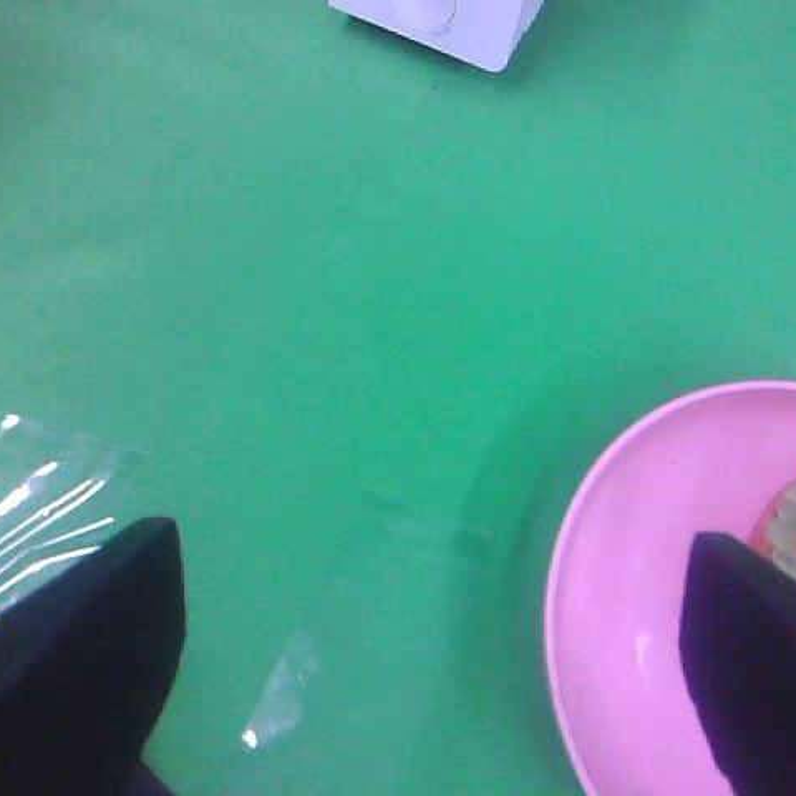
Question: my fingertips and the pink plate at <697, 465>, less than 20 cm apart? Yes or no?
Answer: No.

